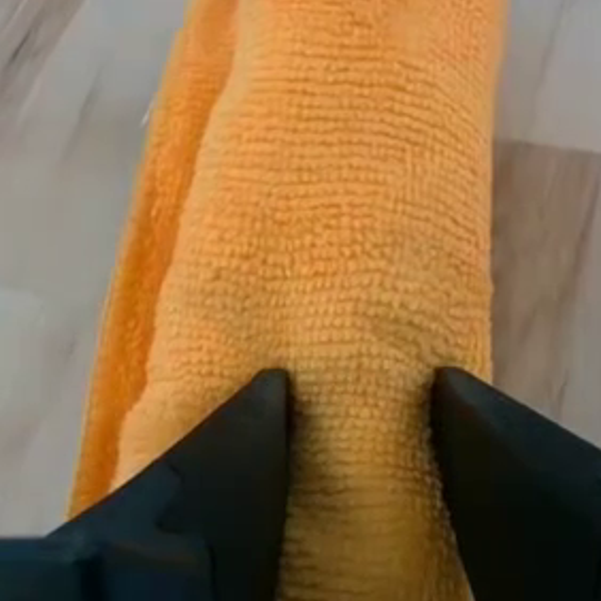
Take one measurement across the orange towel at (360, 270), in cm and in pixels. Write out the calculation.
Real span ≈ 6.6 cm
Edges: (124, 248), (489, 283)
Span in pixels = sqrt((489 - 124)^2 + (283 - 248)^2) = 367 px
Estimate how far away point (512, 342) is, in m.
0.120
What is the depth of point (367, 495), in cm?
9.7
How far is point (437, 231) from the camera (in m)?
0.110
